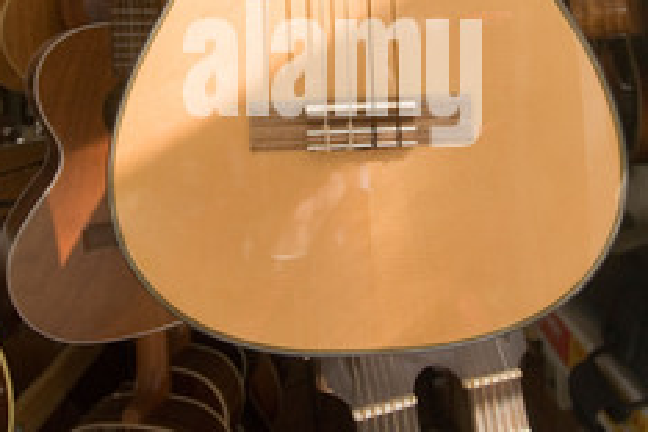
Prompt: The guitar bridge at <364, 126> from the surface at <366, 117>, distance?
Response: Around 0.5 cm

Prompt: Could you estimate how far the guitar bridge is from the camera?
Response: Around 47.8 cm

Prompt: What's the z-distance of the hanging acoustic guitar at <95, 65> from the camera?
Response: Around 68.7 cm

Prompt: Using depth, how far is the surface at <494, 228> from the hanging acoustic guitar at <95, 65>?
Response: Around 36.5 cm

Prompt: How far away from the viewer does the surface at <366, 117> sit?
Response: Around 47.7 cm

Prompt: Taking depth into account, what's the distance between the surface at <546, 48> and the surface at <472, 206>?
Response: Around 9.9 cm

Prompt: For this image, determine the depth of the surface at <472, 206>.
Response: Around 47.9 cm

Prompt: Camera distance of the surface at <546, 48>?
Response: Around 48.3 cm

